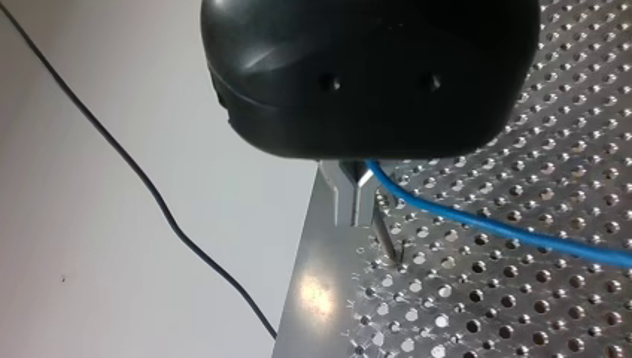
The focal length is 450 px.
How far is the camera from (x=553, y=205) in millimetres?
316

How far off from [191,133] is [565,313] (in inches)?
14.05

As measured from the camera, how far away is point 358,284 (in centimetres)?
32.9

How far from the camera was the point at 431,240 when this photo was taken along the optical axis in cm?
32.8

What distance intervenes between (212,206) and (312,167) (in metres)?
0.10

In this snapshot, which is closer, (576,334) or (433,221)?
(576,334)

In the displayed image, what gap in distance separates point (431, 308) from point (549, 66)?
214 millimetres

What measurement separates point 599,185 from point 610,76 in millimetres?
92

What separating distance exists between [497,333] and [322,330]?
0.12 meters

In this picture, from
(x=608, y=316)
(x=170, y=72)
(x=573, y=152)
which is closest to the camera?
(x=608, y=316)

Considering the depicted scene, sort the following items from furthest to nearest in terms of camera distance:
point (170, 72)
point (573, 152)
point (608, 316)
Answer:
point (170, 72)
point (573, 152)
point (608, 316)

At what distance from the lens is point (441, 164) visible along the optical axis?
0.35 metres

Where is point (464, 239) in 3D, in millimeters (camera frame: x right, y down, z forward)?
(102, 33, 322)

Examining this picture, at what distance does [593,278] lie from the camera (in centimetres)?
29.2

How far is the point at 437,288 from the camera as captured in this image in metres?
0.31

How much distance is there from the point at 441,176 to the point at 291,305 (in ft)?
0.49

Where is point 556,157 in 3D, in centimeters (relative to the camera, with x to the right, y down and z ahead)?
(17.1, -2.6, 33.0)

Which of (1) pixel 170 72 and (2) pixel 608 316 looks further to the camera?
(1) pixel 170 72

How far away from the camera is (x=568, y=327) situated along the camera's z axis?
11.22 inches

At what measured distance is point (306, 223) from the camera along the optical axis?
0.36 m

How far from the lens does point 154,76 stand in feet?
1.65

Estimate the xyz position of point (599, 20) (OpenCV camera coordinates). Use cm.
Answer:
(22.5, -14.0, 36.6)
